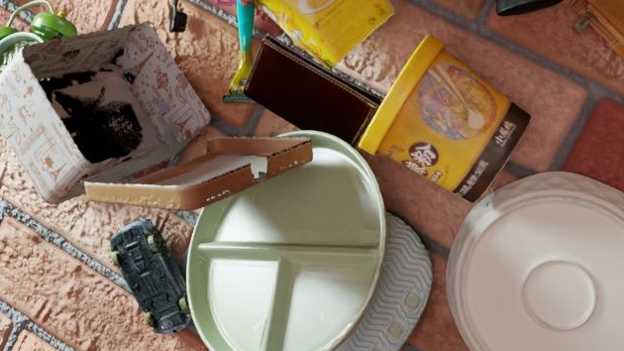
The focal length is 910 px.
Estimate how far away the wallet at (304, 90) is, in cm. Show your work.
Opposite edges: (253, 61), (368, 123)
Physical size ≈ 12.3 cm
Size in pixels = sqrt((368 - 253)^2 + (123 - 61)^2) = 131 px
Distance from the camera = focal length * physical size / size in pixels = 910 * 12.3 / 131 = 85.4 cm
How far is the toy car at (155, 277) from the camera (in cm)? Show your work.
Opposite edges: (125, 225), (182, 329)
Physical size ≈ 12.1 cm
Size in pixels = sqrt((182 - 125)^2 + (329 - 225)^2) = 119 px
Distance from the camera = focal length * physical size / size in pixels = 910 * 12.1 / 119 = 92.5 cm
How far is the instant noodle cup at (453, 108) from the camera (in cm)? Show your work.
Opposite edges: (390, 86), (508, 160)
Physical size ≈ 12.2 cm
Size in pixels = sqrt((508 - 390)^2 + (160 - 86)^2) = 139 px
Distance from the camera = focal length * physical size / size in pixels = 910 * 12.2 / 139 = 79.9 cm
